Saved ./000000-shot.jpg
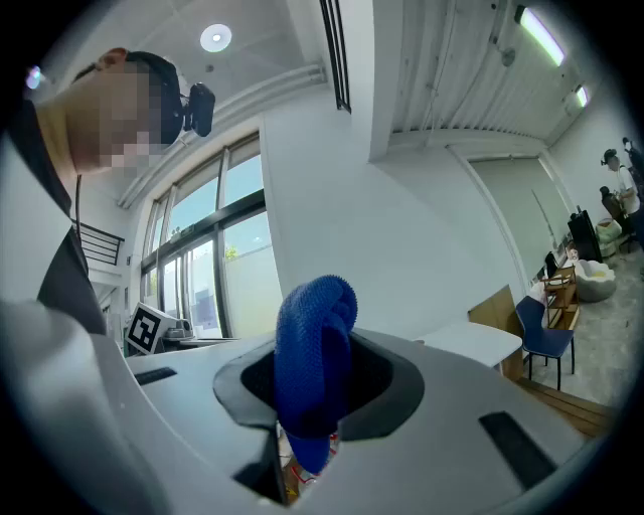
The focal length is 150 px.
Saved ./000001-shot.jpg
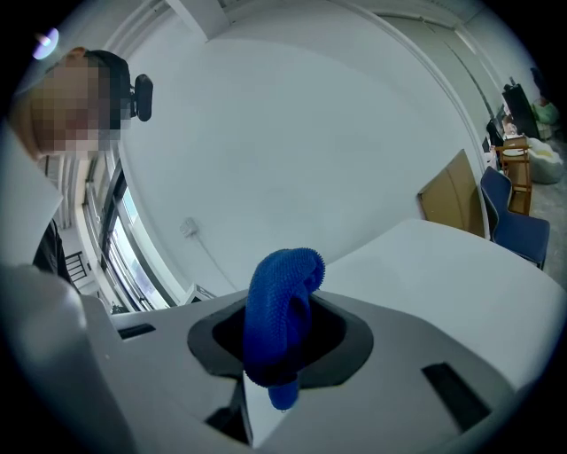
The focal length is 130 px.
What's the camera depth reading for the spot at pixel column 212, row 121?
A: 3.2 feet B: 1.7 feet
B

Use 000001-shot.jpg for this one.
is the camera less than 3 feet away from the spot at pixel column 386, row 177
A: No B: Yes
B

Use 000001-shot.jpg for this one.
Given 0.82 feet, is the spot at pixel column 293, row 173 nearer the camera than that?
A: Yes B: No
B

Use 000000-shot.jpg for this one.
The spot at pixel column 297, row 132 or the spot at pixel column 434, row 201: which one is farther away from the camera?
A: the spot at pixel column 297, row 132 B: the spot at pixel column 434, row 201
A

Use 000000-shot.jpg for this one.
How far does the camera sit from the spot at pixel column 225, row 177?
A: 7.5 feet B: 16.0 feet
A

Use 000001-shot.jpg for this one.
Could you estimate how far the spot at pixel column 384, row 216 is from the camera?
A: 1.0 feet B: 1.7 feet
B

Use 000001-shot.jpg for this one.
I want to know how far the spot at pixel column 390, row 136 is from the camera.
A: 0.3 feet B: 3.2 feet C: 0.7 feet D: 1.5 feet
D

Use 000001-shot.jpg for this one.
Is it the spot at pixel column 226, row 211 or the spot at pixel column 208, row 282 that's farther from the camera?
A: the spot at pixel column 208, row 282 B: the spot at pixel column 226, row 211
A

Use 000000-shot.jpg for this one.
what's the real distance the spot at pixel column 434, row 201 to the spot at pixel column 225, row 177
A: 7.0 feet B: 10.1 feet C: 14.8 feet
B

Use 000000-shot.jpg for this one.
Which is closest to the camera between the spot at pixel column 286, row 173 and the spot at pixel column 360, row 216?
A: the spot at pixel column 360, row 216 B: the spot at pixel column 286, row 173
A

